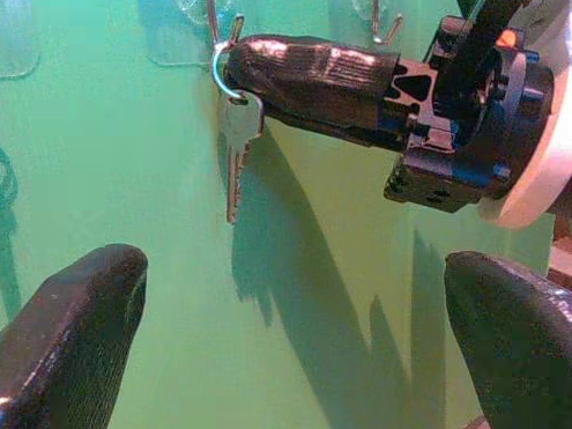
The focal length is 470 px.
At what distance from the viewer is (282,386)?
0.237 metres

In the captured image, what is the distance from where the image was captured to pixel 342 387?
26.8 centimetres

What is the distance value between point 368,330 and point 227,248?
11.5 cm

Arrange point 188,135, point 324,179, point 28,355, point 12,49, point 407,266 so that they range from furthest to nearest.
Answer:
point 407,266
point 324,179
point 188,135
point 12,49
point 28,355

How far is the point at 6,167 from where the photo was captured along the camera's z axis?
14.2cm

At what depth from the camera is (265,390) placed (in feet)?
0.754

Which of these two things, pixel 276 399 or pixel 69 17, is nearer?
pixel 69 17

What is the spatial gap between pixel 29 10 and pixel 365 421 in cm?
27.3

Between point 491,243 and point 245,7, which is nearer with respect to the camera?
point 245,7

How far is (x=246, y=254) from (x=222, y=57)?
3.26 inches

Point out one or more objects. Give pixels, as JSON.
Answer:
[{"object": "key ring", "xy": [221, 71]}]

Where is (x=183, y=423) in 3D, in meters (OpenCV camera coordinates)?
(-0.045, 0.092, 0.202)

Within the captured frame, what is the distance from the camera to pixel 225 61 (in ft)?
0.590

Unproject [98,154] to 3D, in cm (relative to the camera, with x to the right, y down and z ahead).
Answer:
(-6.4, -2.1, 15.9)

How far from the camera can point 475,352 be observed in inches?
3.66

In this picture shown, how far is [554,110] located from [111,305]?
0.446ft

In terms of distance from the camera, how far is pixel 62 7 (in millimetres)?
144

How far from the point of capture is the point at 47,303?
0.225ft
